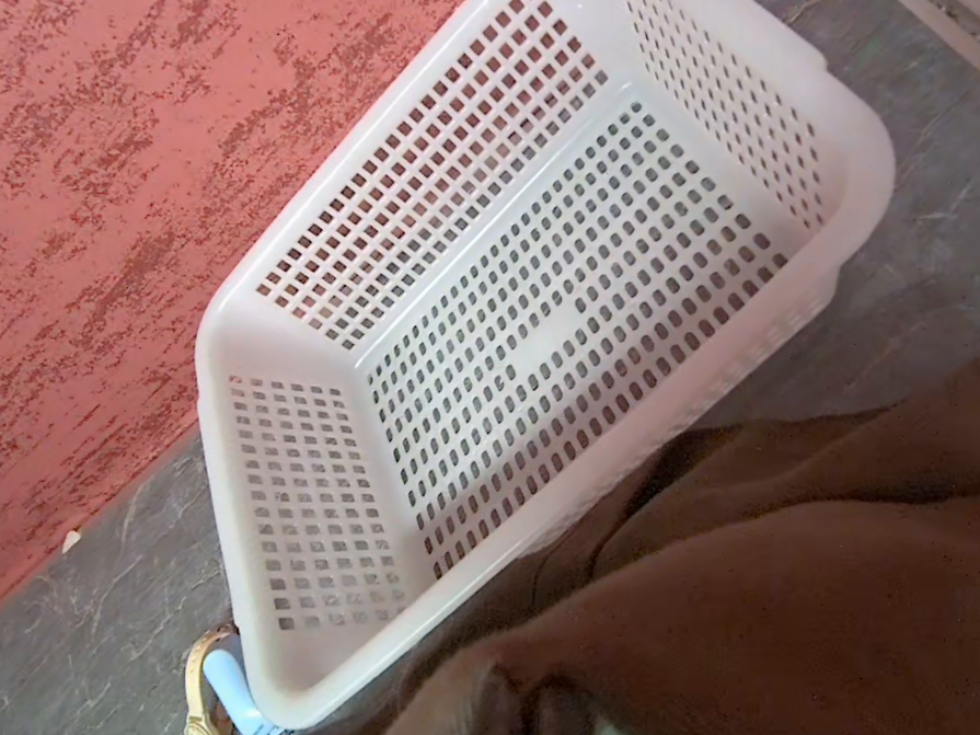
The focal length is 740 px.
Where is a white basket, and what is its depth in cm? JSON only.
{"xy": [588, 215], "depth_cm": 44.8}
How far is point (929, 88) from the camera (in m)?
0.358
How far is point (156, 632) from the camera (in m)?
0.567
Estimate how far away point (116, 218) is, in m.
0.490
